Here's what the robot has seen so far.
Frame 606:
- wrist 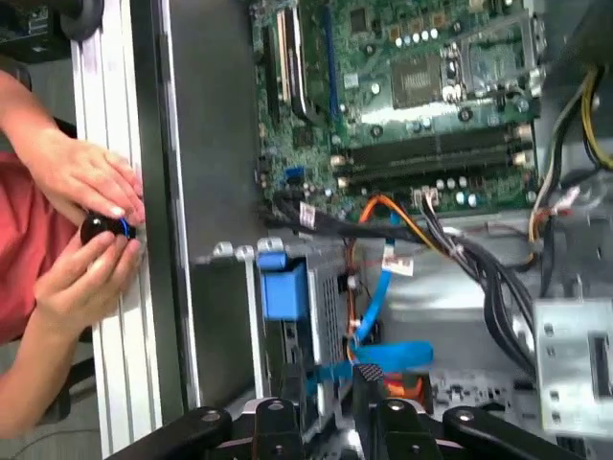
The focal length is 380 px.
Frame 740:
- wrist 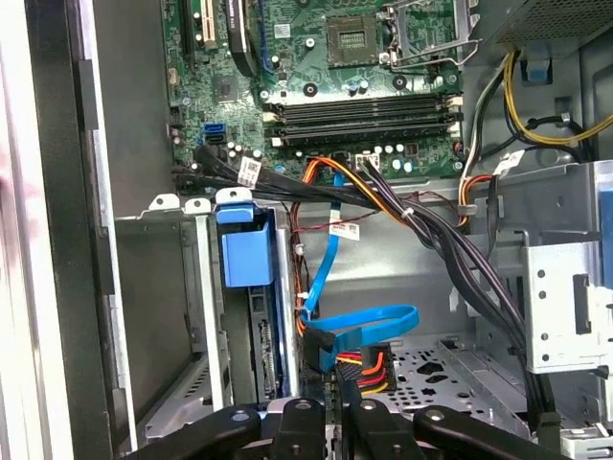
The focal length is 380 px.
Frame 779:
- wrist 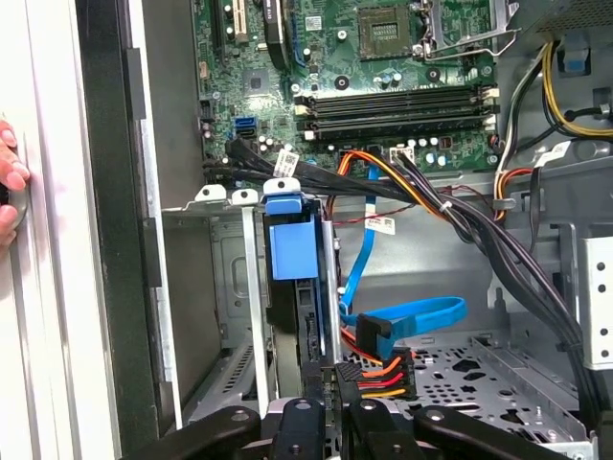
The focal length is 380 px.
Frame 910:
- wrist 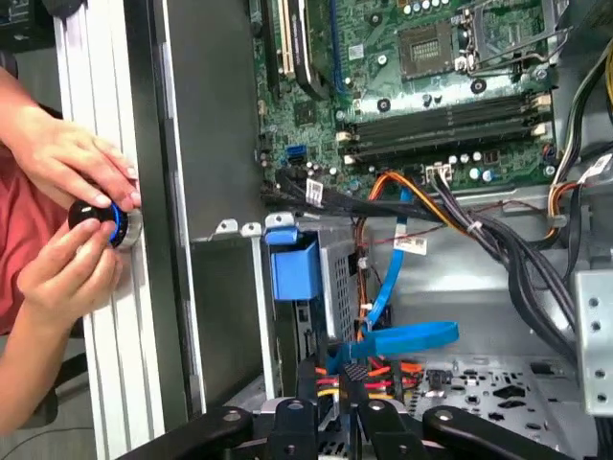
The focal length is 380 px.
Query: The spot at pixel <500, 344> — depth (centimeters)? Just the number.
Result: 31.8
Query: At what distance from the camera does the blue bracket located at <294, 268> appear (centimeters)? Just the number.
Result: 20.8
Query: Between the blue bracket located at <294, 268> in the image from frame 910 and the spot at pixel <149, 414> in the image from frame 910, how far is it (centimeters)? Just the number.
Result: 36.3
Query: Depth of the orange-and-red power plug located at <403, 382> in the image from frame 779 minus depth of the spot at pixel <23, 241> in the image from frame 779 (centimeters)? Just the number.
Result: -16.2
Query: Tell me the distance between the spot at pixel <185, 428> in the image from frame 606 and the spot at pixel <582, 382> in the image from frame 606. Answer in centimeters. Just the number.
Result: 17.1
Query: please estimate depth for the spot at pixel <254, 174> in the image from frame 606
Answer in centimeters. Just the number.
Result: 37.6
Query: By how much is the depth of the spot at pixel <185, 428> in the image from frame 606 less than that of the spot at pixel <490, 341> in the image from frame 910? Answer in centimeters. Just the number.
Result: 22.1
